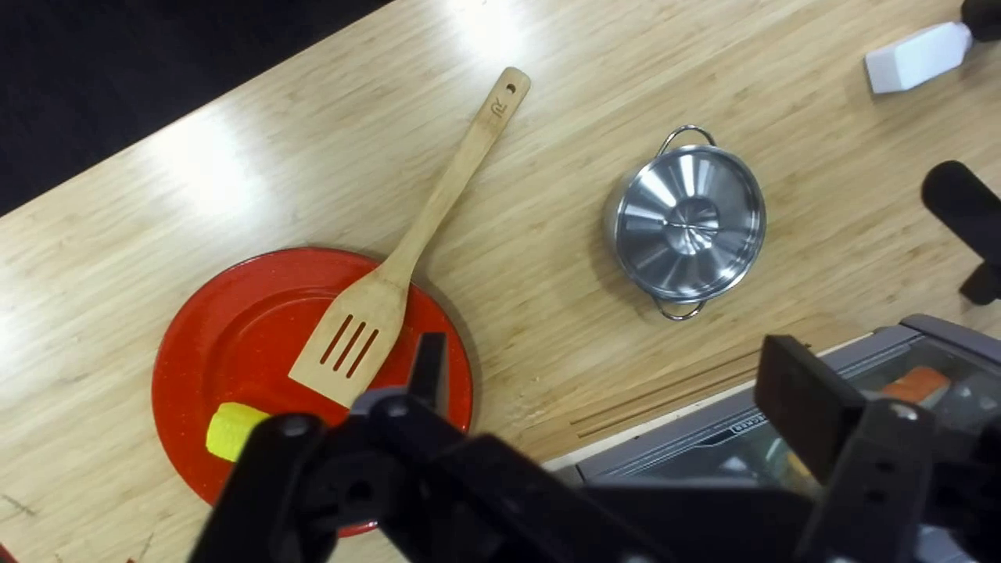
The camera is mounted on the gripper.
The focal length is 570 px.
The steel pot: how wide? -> Best guess: 4.7 in.
